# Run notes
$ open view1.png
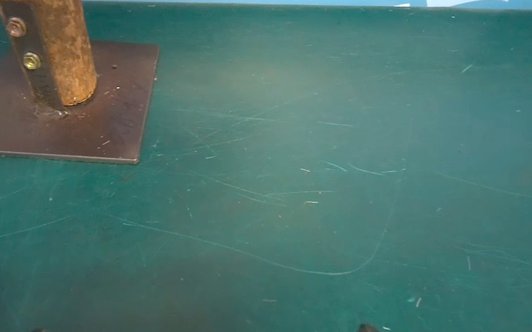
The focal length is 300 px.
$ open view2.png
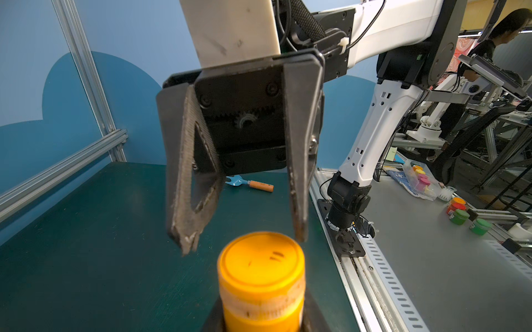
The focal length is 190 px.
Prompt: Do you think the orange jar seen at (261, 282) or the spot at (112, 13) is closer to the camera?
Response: orange jar seen at (261, 282)

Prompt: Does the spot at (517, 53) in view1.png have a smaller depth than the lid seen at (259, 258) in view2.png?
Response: No.

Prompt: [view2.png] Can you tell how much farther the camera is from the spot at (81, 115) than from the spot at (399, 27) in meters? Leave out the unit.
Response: 0.295

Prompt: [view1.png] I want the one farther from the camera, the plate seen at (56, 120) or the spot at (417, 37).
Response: spot at (417, 37)

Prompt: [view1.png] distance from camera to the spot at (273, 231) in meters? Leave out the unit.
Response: 0.194

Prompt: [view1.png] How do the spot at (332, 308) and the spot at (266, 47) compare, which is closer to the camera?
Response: spot at (332, 308)

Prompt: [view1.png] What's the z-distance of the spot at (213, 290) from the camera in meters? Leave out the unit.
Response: 0.164

